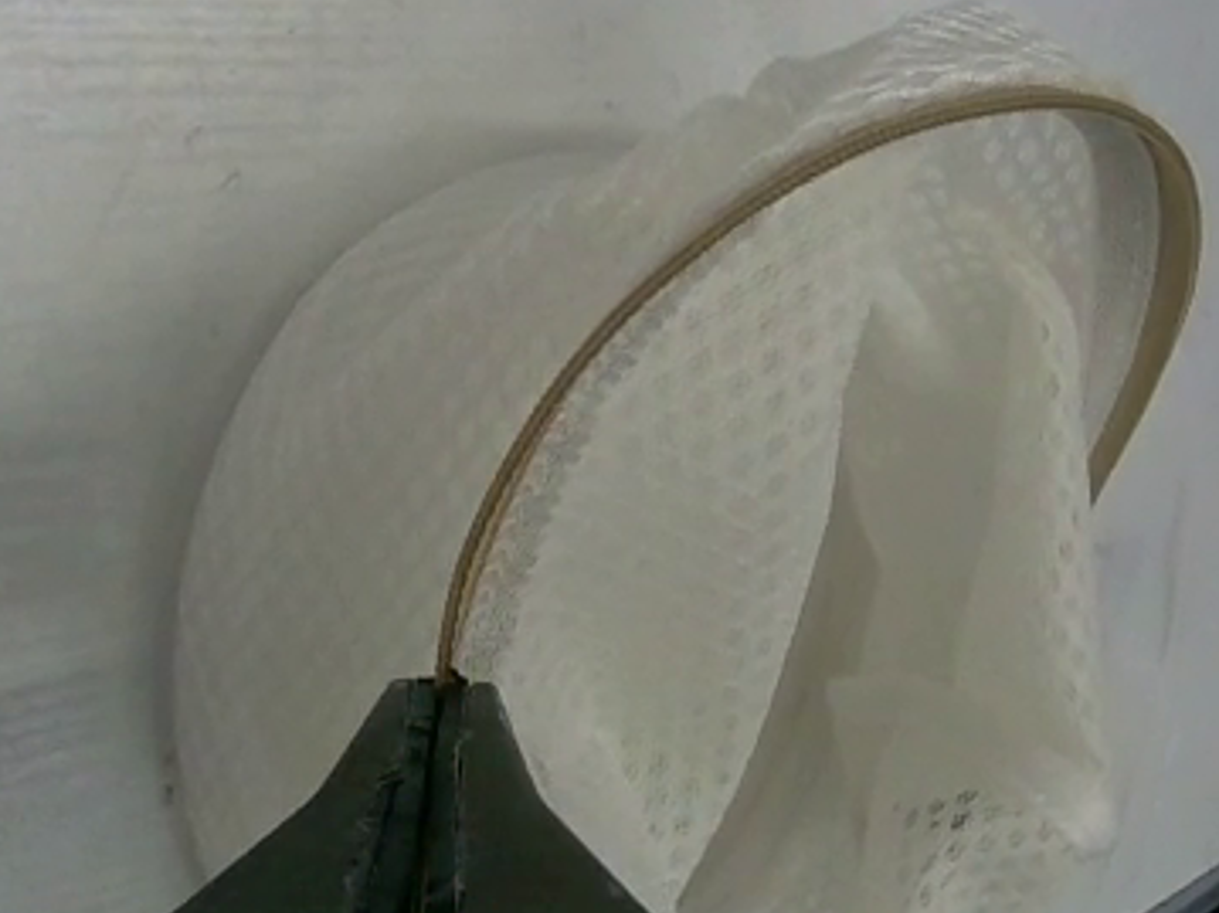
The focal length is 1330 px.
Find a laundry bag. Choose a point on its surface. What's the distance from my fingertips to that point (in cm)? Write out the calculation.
Where the fingertips would meet: pixel (461, 698), depth ≈ 14.8 cm
Laundry bag: pixel (704, 442), depth ≈ 16.3 cm
Forward = object depth - fingertip depth = 16.3 - 14.8 = 1.5 cm
Right of the fingertips ≈ 2.9 cm
Down from the fingertips ≈ -2.9 cm
Total distance = sqrt(forward^2 + right^2 + down^2) = sqrt(1.5^2 + 2.9^2 + (-2.9)^2) = 4.4 cm
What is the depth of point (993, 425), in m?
0.193
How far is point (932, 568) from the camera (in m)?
0.202
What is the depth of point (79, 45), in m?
0.179
